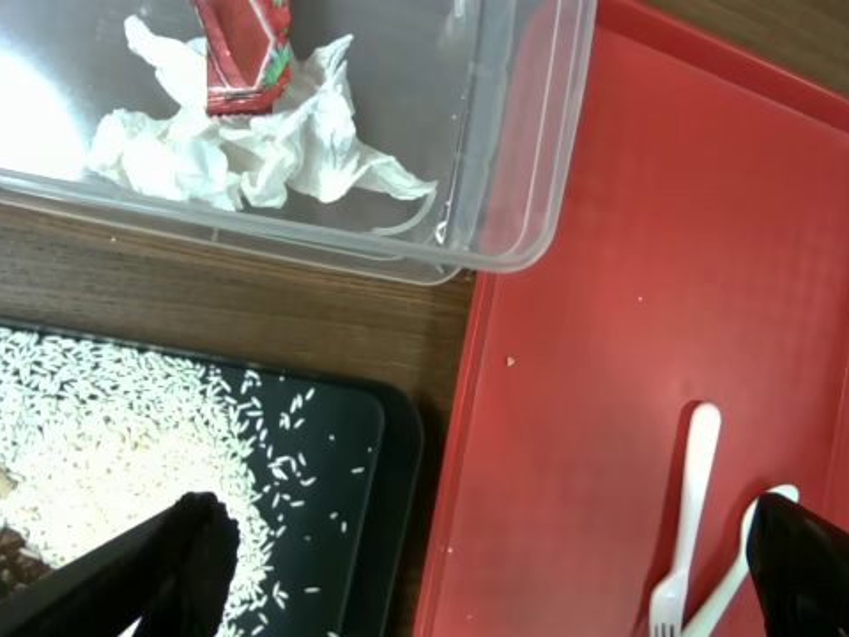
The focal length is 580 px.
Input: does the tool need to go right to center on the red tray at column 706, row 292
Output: yes
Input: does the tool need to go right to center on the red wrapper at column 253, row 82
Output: no
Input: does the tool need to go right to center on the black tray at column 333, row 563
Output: no
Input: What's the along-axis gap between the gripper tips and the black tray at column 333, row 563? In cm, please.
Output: Still 12.7 centimeters.
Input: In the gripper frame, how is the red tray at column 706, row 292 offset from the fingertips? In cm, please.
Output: The gripper should go 13.1 centimeters right, 6.8 centimeters down and 25.4 centimeters forward.
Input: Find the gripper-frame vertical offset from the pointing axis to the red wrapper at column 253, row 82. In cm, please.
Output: The gripper should go 5.9 centimeters up.
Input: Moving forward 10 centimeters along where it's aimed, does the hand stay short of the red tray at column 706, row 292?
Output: yes
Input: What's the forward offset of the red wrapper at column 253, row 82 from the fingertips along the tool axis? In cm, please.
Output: 15.4 centimeters more.
